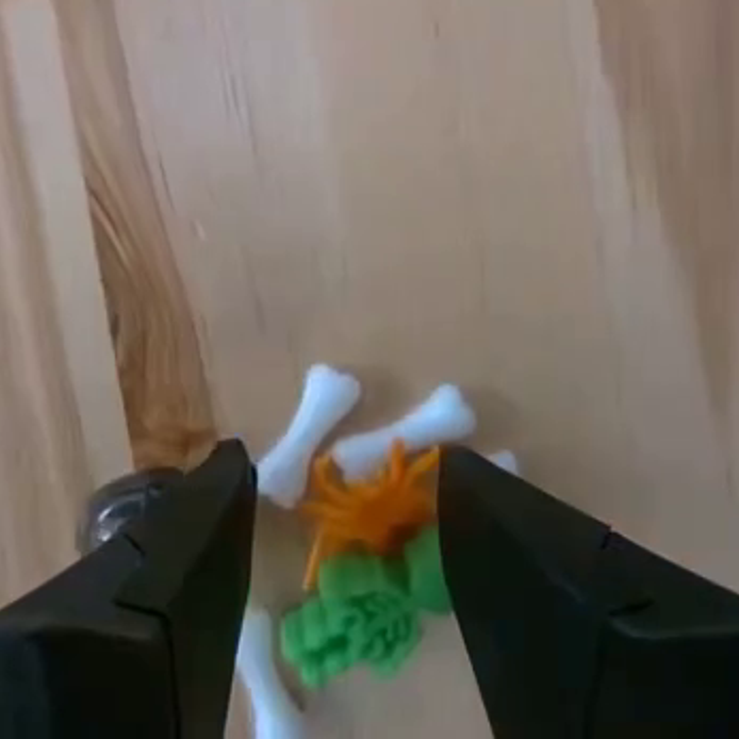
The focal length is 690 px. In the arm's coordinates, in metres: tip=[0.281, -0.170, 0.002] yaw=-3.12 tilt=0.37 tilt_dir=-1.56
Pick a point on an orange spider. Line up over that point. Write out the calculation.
Orange spider: at (367, 514)
Going straight down, the gripper lands at: (348, 472)
Offset right in the image ≈ 0.003 m
Offset up in the image ≈ -0.007 m
Image right, in the arm's axes = (cos(yaw), sin(yaw)) = (cos(-3.12), sin(-3.12)) = (-1.000, -0.022)
Image up, in the arm's axes = (-sin(yaw), cos(yaw)) = (0.022, -1.000)
Move = offset right × image right + offset up × image up = 0.003 × (-1.000, -0.022) + (-0.007) × (0.022, -1.000) = (-0.003, 0.007) m
Target = tip + move = (0.281, -0.170) + (-0.003, 0.007) = (0.278, -0.163) m
Length of the move = √((-0.003)² + 0.007²) = 0.008 m
Lined up before moving (within 0.02 m)? 0.008 < 0.02, so yes
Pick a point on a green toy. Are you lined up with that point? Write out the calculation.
Green toy: at (354, 625)
Going straight down, the gripper lands at: (348, 472)
Offset right in the image ≈ 0.000 m
Offset up in the image ≈ -0.024 m
Image right, in the arm's axes = (cos(yaw), sin(yaw)) = (cos(-3.12), sin(-3.12)) = (-1.000, -0.022)
Image up, in the arm's axes = (-sin(yaw), cos(yaw)) = (0.022, -1.000)
Move = offset right × image right + offset up × image up = 0.000 × (-1.000, -0.022) + (-0.024) × (0.022, -1.000) = (-0.001, 0.024) m
Target = tip + move = (0.281, -0.170) + (-0.001, 0.024) = (0.280, -0.146) m
Length of the move = √((-0.001)² + 0.024²) = 0.024 m
Lined up (within 0.02 m)? 0.024 ≥ 0.02, so no
